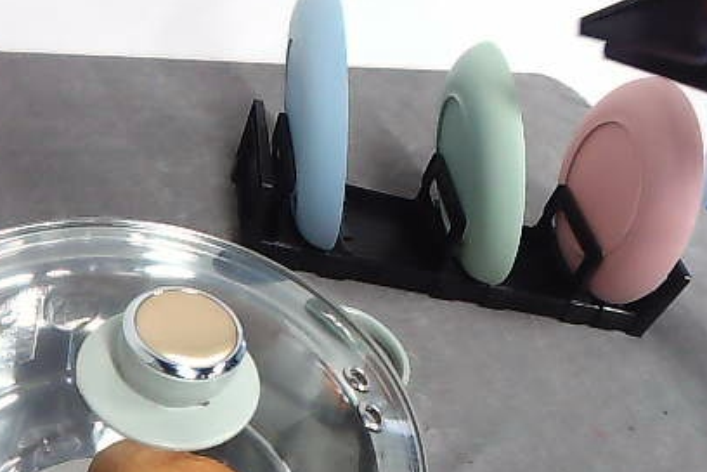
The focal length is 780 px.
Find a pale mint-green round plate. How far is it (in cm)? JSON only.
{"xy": [479, 139], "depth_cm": 60.5}
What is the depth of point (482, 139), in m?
0.60
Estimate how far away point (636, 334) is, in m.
0.77
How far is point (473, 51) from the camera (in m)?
0.63
